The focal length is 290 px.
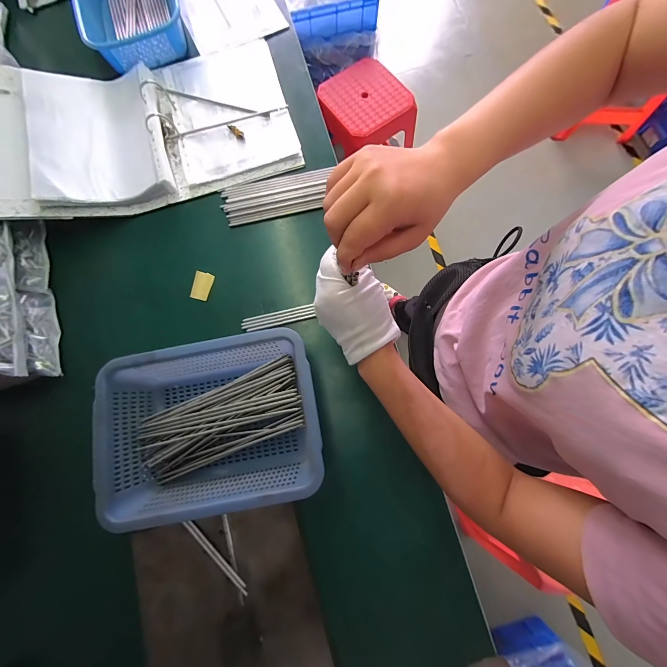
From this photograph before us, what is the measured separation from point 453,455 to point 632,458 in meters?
0.126

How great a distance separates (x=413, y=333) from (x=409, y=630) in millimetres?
461

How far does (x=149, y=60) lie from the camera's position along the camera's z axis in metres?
0.606

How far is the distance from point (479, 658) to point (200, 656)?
0.371 m

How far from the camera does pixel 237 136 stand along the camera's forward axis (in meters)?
0.584

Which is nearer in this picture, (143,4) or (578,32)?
(578,32)

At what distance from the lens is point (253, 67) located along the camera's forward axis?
2.016ft

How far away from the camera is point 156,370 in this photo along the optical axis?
47.9 cm

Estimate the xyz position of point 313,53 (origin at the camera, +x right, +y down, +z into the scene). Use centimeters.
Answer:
(-6.9, -97.8, 101.5)

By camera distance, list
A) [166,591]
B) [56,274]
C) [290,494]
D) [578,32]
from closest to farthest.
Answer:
[578,32], [290,494], [166,591], [56,274]

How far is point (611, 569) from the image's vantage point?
171 millimetres

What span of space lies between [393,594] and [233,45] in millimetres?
1102

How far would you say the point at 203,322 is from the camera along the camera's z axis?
0.521 metres

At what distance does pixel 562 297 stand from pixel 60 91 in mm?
898

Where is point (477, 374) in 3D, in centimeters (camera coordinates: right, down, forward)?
(16.7, 4.8, 33.6)

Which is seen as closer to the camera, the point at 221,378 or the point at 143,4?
the point at 221,378

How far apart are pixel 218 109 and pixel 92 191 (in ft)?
0.968

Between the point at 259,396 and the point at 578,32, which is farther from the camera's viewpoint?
the point at 259,396

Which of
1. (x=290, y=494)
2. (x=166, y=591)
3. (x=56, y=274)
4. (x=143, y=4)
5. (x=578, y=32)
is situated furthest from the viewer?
(x=143, y=4)

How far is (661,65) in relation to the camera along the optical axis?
216 millimetres

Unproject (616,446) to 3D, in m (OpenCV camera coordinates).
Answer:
(0.155, 0.062, 0.159)

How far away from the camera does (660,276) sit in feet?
0.519

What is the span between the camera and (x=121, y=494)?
15.77 inches
